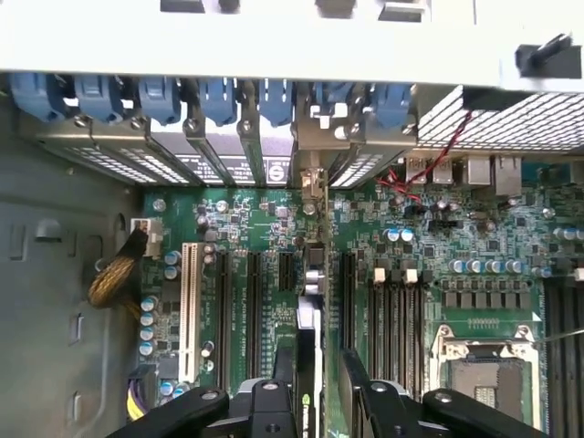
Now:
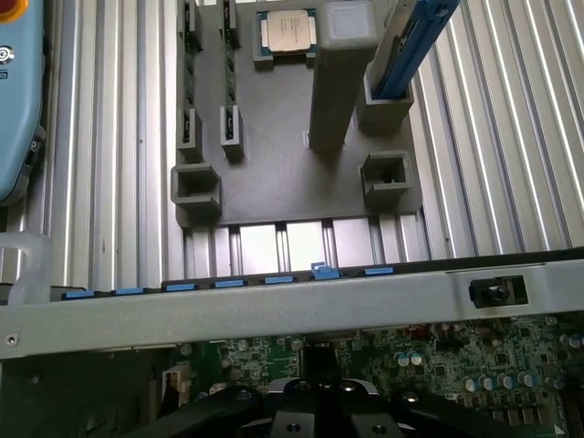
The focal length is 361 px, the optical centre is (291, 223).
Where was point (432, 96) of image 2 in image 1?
out of view
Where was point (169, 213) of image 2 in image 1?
hidden
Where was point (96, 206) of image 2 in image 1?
hidden
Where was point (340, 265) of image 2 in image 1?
hidden
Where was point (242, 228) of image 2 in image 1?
hidden
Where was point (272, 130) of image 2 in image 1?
out of view
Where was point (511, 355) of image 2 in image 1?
[503, 243]
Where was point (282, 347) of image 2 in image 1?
[265, 212]
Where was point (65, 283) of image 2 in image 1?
hidden
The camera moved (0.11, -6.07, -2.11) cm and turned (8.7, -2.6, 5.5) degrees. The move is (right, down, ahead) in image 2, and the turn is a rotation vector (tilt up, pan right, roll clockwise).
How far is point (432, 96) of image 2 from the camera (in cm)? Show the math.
In image 1: out of view, so can't triangulate
Estimated depth: about 33.5 cm
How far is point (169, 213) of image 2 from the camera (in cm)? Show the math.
In image 1: hidden, so can't triangulate
Estimated depth: about 31.1 cm
